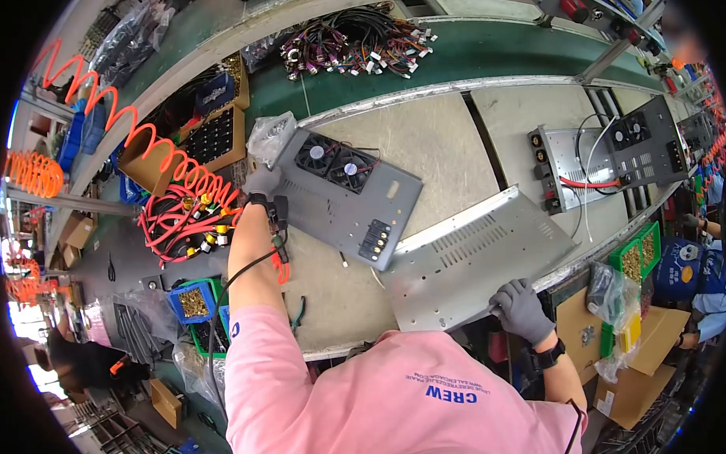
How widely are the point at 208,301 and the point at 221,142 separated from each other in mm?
455

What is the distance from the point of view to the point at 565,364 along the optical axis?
26.3 cm

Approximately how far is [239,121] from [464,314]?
796 millimetres

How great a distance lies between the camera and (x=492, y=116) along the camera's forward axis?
59.7cm

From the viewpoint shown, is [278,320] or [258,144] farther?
[258,144]

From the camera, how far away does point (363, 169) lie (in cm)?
59.1

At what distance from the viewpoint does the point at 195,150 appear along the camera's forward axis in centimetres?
61.7

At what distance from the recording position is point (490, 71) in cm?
60.4

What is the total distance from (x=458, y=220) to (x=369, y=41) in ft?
1.894

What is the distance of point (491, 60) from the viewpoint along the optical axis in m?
0.599

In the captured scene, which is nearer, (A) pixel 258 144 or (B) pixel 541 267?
(B) pixel 541 267

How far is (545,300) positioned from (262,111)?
1067 millimetres

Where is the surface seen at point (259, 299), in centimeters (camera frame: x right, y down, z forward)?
(-12.5, 8.8, 26.5)

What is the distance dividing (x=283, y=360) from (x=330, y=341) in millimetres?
440

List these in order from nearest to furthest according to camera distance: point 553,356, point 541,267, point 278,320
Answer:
point 278,320 → point 553,356 → point 541,267

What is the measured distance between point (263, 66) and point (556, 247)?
101.8cm

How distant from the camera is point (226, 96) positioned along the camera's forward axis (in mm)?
583

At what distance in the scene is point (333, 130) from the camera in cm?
63.6

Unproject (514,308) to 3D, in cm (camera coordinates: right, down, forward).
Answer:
(26.1, 14.3, 34.4)

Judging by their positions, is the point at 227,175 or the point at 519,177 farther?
the point at 227,175

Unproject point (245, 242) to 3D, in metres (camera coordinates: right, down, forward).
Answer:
(-0.185, 0.025, 0.349)

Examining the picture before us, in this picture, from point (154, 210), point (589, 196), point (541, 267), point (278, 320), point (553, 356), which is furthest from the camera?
point (154, 210)

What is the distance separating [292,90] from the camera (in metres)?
0.663
